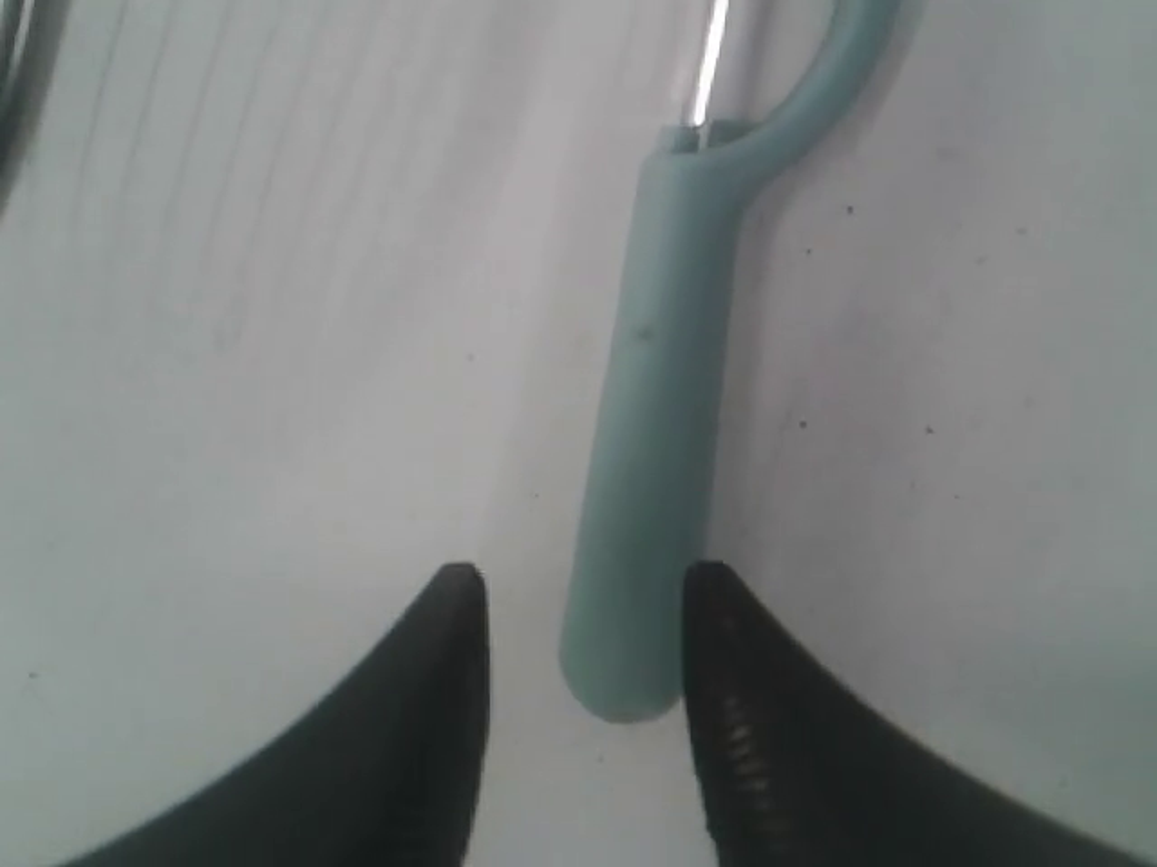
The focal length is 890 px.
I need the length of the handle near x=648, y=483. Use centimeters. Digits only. 10.0
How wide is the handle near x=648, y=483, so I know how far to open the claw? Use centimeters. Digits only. 2.1
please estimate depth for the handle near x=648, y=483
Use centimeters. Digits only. 15.2
